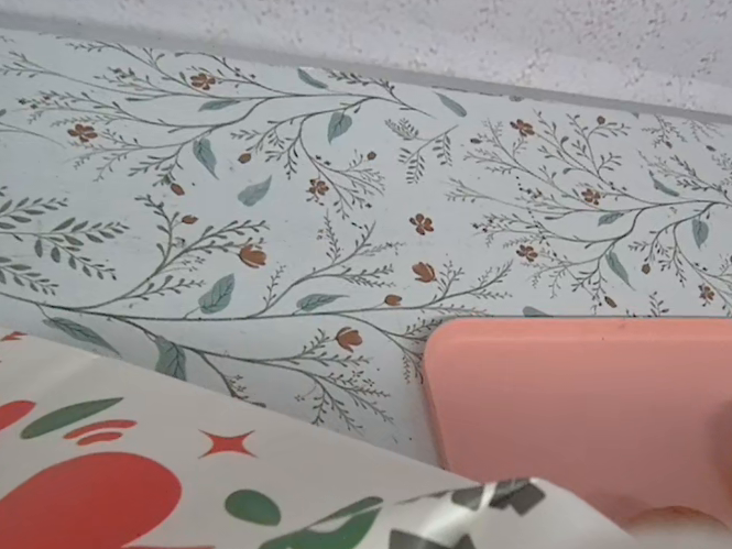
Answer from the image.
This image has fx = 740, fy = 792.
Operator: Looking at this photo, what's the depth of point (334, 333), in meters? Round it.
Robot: 0.43 meters
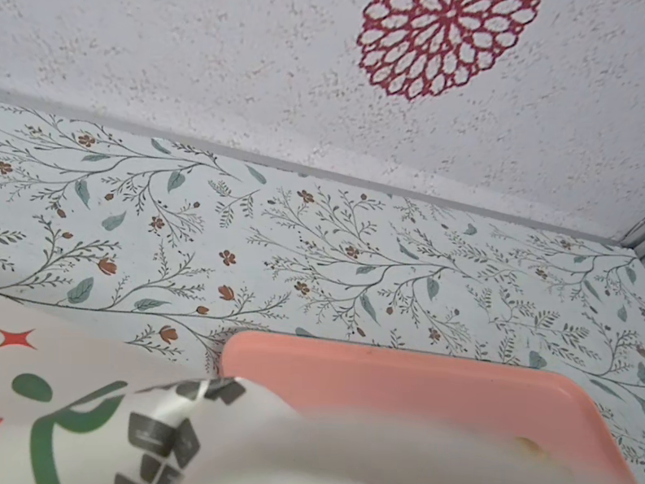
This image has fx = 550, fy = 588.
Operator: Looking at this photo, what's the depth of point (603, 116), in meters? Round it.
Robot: 0.78 meters
